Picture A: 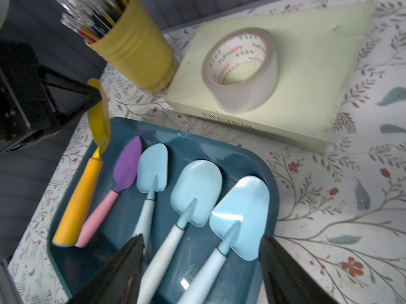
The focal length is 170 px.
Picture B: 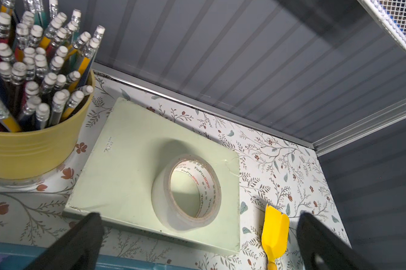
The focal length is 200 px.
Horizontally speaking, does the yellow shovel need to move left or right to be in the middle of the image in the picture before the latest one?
right
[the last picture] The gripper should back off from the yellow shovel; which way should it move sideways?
left
